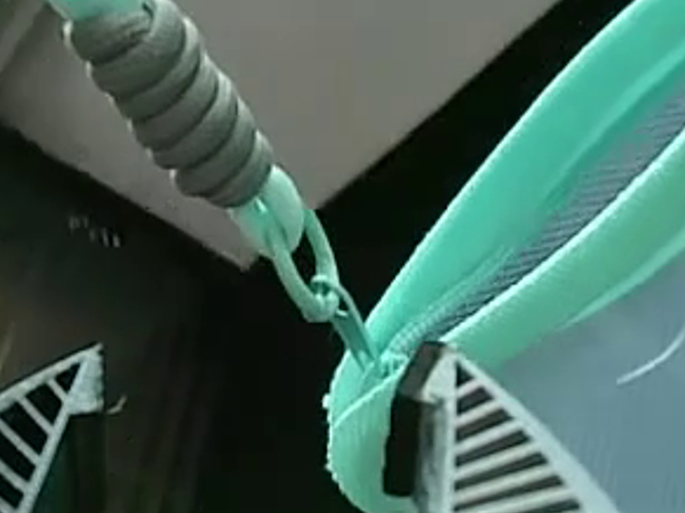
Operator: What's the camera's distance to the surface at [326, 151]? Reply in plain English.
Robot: The range from the camera to the surface at [326, 151] is 81.1 centimetres.
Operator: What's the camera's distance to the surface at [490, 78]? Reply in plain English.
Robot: The range from the camera to the surface at [490, 78] is 71.9 centimetres.
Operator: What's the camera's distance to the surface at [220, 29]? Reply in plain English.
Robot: The range from the camera to the surface at [220, 29] is 74.1 centimetres.
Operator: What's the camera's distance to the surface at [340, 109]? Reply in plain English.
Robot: The range from the camera to the surface at [340, 109] is 78.2 centimetres.
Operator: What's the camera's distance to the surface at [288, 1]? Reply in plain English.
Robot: The range from the camera to the surface at [288, 1] is 71.6 centimetres.
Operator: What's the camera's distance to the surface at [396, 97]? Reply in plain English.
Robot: The range from the camera to the surface at [396, 97] is 76.6 centimetres.
